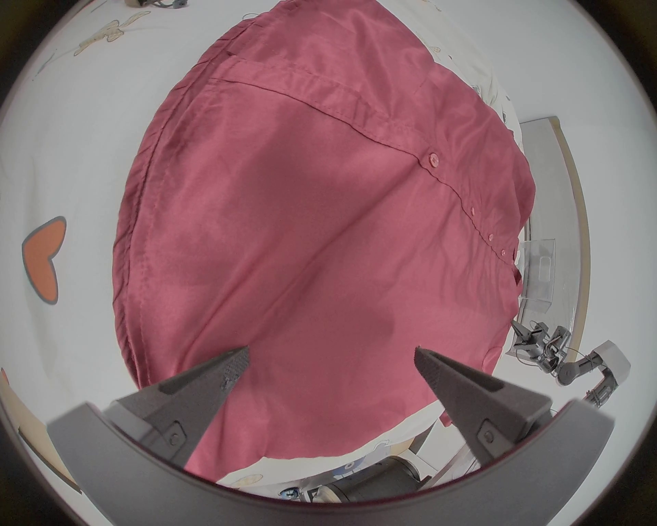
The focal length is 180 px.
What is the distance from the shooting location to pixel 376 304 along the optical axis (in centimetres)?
10.7

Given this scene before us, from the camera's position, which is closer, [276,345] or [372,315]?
[276,345]

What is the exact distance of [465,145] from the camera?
15.5 centimetres

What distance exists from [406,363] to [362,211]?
126mm

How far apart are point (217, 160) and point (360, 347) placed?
12.6 cm

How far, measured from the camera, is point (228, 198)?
0.217 ft

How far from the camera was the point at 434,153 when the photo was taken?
4.75 inches

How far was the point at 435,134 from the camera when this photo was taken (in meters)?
0.13

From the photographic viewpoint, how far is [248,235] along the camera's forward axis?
0.07 metres

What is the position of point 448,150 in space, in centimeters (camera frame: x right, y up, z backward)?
(12.5, 11.8, -14.2)

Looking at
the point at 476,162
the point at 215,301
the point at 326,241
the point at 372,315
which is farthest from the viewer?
the point at 476,162

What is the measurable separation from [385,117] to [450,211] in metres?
0.10

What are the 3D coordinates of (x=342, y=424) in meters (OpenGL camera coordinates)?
(0.010, -0.116, -0.101)

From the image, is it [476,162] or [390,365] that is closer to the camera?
[390,365]

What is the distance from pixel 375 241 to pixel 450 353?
178 millimetres

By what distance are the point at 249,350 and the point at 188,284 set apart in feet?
0.13

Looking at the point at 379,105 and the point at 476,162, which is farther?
the point at 476,162

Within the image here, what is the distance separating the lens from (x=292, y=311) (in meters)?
0.08

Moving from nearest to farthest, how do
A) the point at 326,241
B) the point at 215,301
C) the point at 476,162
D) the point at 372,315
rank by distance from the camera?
the point at 215,301 < the point at 326,241 < the point at 372,315 < the point at 476,162

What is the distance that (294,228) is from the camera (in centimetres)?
7.8

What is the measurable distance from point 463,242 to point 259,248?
194 millimetres

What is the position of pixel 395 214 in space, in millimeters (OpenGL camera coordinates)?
(43, 31, -107)

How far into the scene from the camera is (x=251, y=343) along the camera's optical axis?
0.07 m
